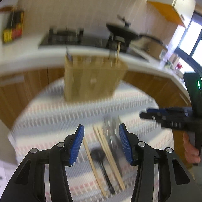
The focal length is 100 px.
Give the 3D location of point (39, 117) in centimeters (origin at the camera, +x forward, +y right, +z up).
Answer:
(24.0, -18.2, -4.7)

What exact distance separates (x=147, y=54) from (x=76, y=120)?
3.737ft

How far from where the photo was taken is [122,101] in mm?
379

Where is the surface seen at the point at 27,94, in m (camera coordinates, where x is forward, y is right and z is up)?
(0.348, -0.344, 0.033)

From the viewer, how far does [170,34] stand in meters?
0.836

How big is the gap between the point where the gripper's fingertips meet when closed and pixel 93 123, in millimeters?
157

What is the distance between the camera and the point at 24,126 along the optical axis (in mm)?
203

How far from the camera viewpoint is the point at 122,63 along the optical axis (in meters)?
0.298

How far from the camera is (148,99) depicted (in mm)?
450

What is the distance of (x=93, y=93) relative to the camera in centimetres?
30.9

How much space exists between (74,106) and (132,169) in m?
0.269

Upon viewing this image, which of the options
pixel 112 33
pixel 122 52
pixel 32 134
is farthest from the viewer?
pixel 112 33

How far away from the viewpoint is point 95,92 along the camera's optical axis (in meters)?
0.310

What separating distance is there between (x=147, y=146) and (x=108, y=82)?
0.811 ft

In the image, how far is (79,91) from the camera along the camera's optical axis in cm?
27.9

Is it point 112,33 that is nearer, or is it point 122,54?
point 122,54

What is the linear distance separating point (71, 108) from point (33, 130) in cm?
14.1

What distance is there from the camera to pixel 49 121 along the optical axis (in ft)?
0.797

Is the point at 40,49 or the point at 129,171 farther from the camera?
the point at 40,49

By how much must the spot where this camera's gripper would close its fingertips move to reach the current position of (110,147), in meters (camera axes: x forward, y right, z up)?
(0.117, 0.026, -0.092)

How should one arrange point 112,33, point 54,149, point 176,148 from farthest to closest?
1. point 176,148
2. point 112,33
3. point 54,149

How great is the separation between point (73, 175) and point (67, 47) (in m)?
0.458

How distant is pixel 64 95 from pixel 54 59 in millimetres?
138

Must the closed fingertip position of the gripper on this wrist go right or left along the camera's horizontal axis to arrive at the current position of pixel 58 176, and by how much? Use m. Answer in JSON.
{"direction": "left", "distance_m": 0.030}

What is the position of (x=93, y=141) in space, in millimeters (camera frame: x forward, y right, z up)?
(246, -21, -110)

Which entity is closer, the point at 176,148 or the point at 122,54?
the point at 122,54

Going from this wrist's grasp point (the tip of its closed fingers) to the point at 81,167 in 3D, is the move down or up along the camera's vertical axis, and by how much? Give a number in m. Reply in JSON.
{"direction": "down", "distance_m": 0.126}
